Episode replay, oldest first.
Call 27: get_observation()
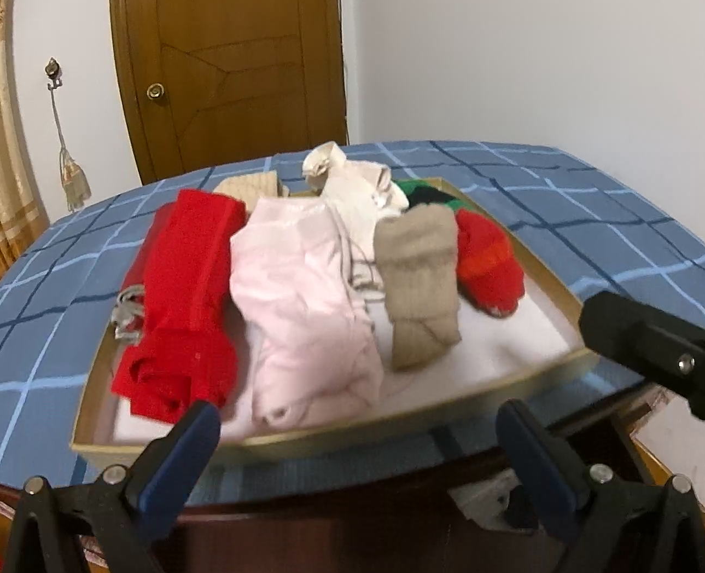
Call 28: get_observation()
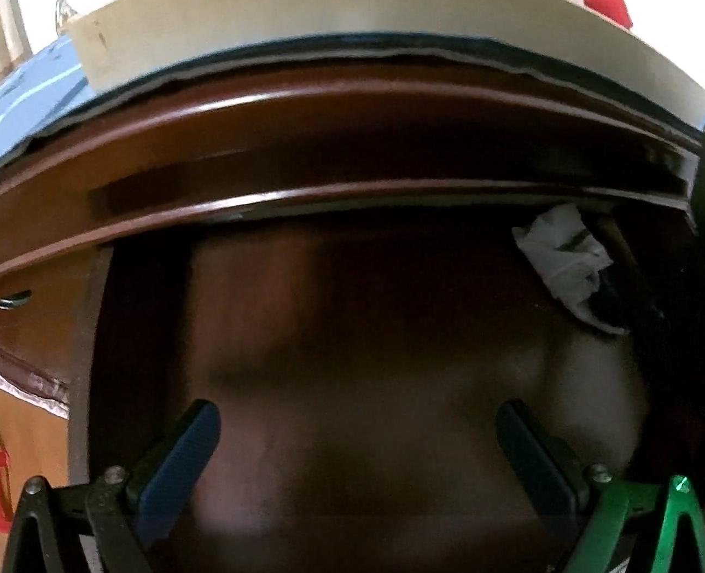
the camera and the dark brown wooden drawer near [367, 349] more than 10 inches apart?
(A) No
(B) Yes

A

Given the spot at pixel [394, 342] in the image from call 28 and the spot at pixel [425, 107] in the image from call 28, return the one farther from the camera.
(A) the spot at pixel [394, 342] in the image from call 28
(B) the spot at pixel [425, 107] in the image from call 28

A

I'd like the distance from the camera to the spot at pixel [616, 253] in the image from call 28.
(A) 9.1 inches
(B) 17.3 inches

A

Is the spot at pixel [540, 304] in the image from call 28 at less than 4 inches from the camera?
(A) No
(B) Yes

A

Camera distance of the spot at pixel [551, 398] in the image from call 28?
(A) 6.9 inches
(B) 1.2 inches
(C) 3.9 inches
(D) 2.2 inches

A

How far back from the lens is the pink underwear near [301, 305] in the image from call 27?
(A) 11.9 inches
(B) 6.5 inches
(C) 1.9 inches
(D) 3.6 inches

B

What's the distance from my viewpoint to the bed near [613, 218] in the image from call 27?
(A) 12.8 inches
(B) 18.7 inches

A

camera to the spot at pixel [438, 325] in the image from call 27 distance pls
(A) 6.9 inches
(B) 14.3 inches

A

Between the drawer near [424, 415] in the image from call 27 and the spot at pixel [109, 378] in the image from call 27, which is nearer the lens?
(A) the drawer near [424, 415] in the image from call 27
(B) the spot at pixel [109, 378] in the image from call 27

A

